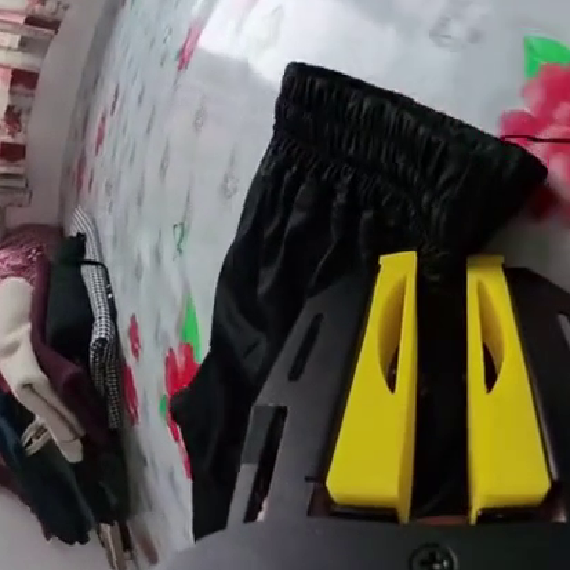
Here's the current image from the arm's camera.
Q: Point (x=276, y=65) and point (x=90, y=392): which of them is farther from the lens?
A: Point (x=90, y=392)
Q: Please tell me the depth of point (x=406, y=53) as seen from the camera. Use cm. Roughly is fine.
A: About 18 cm
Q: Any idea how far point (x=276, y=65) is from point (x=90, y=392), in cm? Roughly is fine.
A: About 67 cm
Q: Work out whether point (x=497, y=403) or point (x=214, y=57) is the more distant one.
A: Point (x=214, y=57)
